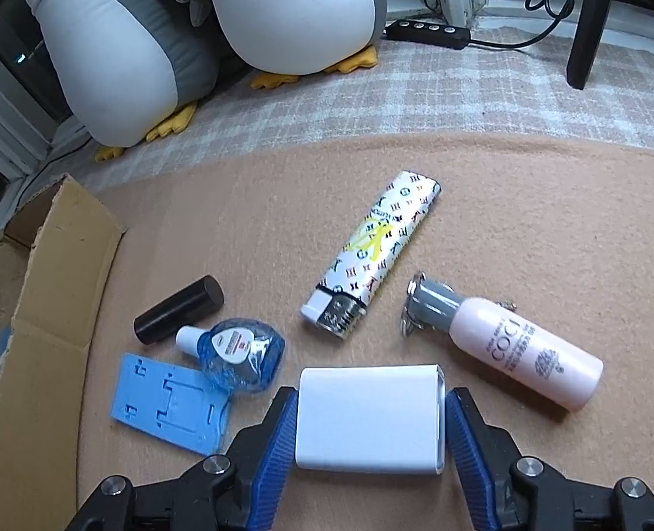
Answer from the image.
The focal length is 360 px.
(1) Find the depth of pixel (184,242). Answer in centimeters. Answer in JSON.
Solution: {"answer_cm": 21.0}
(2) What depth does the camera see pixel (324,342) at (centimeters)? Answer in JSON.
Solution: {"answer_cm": 14.7}
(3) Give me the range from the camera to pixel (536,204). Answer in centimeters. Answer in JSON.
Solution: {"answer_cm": 14.3}
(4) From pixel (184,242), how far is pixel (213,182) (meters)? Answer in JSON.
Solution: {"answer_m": 0.046}
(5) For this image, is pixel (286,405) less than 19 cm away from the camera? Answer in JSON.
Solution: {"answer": true}
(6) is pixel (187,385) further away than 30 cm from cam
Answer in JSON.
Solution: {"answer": false}
